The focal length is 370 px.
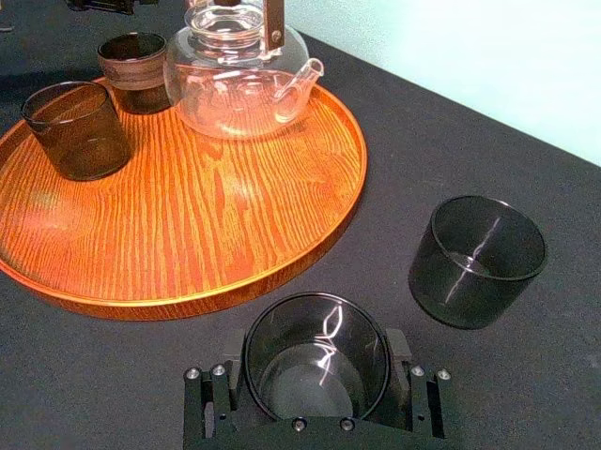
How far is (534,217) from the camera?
299 mm

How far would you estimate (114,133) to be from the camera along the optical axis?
1.021 feet

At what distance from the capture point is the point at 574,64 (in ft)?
1.080

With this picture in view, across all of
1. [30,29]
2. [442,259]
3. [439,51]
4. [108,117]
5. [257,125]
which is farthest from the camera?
[30,29]

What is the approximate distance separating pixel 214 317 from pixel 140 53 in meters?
0.317

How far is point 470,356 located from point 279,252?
0.140 m

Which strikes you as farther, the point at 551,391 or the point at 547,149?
the point at 547,149

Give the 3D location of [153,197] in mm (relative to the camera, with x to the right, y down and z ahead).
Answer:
(-124, -28, 306)

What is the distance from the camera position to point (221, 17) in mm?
317

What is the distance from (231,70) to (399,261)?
0.209 meters

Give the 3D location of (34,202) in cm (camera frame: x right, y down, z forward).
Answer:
(-21.9, -2.3, 29.9)

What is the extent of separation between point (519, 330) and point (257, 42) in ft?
0.961

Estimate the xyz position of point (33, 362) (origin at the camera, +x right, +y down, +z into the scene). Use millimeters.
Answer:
(-159, 78, 216)

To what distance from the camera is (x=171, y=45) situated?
0.342 m

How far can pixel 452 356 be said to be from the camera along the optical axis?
221 mm

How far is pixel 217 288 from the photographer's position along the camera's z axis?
0.228 m

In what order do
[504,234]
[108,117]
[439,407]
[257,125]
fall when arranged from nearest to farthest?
[439,407] < [504,234] < [108,117] < [257,125]

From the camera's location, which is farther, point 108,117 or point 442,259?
point 108,117

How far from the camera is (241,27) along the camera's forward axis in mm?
312

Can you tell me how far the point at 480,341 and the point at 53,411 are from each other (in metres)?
0.249

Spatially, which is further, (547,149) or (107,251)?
(547,149)

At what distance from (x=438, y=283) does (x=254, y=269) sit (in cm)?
12.0

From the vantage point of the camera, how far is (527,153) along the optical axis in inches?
14.04
